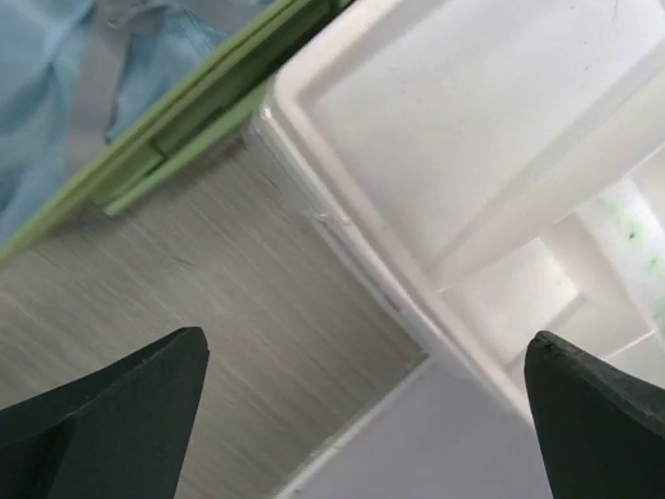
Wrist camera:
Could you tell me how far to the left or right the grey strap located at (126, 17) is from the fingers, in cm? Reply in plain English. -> Just about 15.1 centimetres to the left.
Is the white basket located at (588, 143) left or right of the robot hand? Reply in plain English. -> Right, as far as I can tell.
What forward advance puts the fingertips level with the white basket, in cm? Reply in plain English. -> Approx. 10.9 centimetres.
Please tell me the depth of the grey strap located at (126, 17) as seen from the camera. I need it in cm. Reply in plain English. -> Close to 34.9 centimetres.
